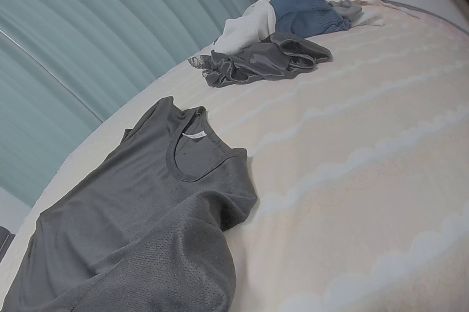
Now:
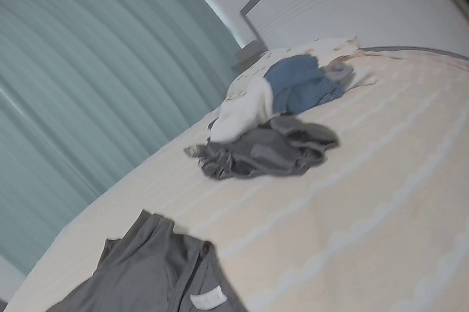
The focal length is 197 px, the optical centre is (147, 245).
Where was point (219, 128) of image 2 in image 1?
[222, 41]
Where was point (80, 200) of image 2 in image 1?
[83, 127]
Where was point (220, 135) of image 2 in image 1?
[223, 47]
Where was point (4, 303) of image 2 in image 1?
[13, 235]
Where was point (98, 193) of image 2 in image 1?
[102, 117]
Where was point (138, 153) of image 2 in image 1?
[144, 77]
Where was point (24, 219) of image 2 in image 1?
[28, 152]
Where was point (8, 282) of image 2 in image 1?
[16, 216]
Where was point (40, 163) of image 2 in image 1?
[41, 92]
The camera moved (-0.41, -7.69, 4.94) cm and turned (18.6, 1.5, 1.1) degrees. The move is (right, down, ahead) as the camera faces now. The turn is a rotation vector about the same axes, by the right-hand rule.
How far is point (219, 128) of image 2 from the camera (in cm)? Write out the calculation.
Match in image 1: (222, 41)
Lens distortion: too large to triangulate
Depth ≈ 34.7 cm
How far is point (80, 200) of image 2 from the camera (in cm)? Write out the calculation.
Match in image 1: (83, 127)
Lens distortion: too large to triangulate
Depth ≈ 178.7 cm
